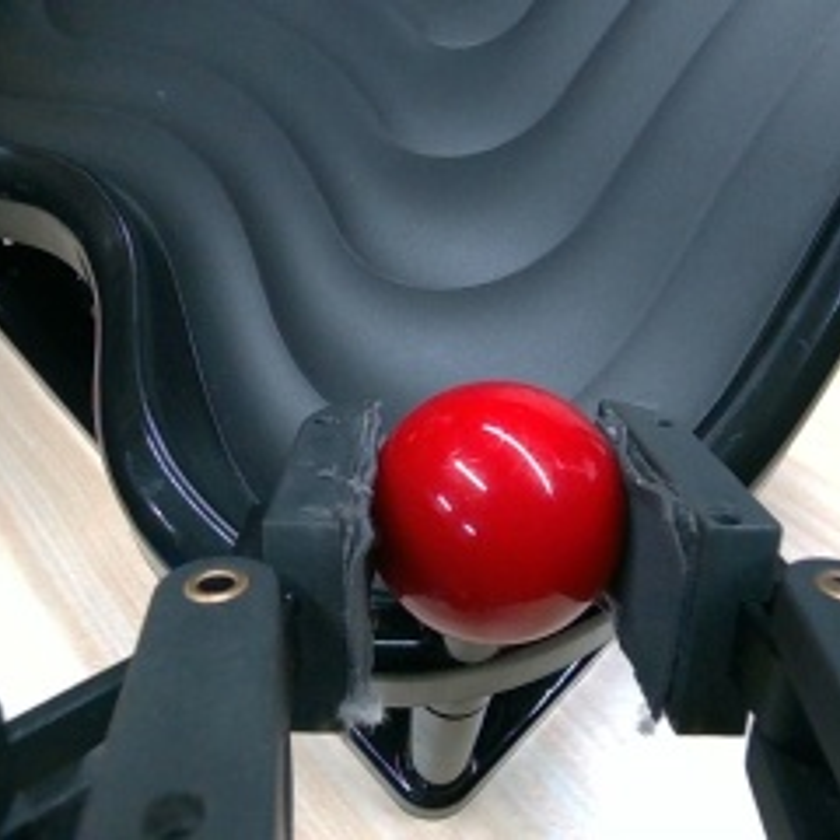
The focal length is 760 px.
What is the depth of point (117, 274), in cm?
15.3
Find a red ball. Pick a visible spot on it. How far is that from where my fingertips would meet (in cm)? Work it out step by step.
Where the fingertips would meet: at (479, 463), depth: about 11.2 cm
Red ball: at (498, 498), depth: about 8.6 cm
Forward = object depth - fingertip depth = 8.6 - 11.2 = -2.6 cm
Right of the fingertips: about 0.0 cm
Down from the fingertips: about 0.2 cm
Total distance = sqrt(forward^2 + right^2 + down^2) = sqrt((-2.6)^2 + 0.0^2 + 0.2^2) = 2.6 cm
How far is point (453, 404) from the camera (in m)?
0.094
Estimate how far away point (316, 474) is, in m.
0.085
